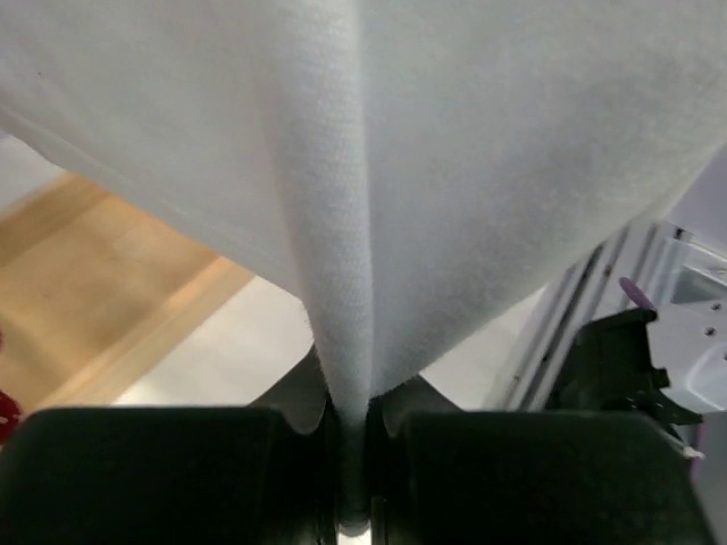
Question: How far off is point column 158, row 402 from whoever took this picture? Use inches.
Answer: 16.1 inches

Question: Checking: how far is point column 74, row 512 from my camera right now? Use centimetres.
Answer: 3.0 centimetres

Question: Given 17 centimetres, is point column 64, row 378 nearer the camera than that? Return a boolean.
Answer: False

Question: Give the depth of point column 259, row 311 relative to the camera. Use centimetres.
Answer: 46.7 centimetres

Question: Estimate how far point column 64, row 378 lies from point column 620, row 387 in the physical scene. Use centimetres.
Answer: 47.0 centimetres

